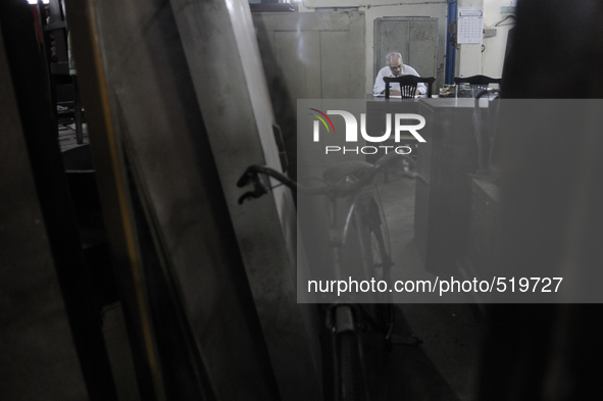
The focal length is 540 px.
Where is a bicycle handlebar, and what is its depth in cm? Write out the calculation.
Location: (320, 190)
Opposite edges: (239, 186), (418, 173)
Size in pixels = √((418 − 239)² + (186 − 173)²) = 179 px
True size ≈ 56.4 cm
Depth = focal length × true size ÷ size in pixels = 540 × 56.4 ÷ 179 = 170.1 cm
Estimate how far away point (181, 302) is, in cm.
156.3
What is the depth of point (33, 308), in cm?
144.5
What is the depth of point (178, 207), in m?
1.593
